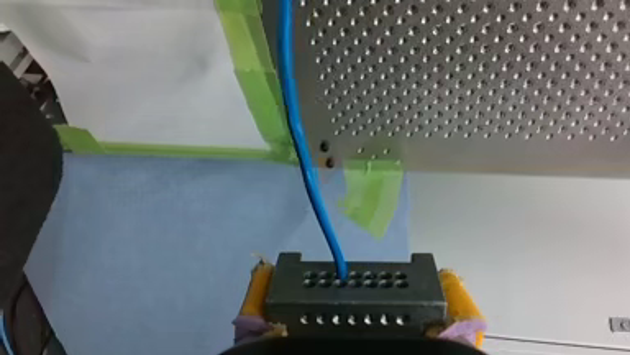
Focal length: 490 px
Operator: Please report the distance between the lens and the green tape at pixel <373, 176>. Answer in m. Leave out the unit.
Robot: 0.604
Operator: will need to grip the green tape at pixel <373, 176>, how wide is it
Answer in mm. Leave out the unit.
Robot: 68
